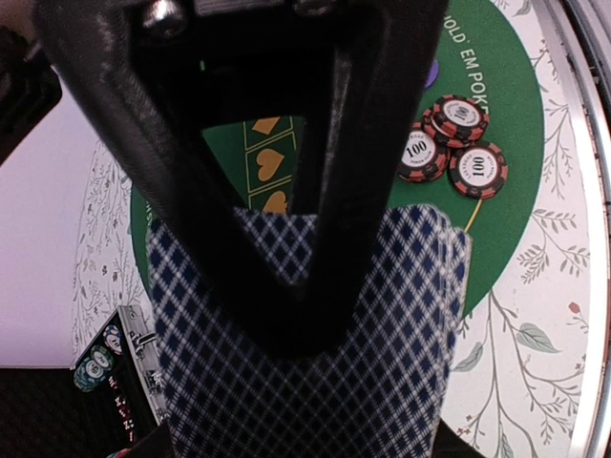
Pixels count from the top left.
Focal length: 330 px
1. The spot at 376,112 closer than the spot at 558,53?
yep
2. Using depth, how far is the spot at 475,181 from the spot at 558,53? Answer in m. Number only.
0.134
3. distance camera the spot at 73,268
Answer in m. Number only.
0.502
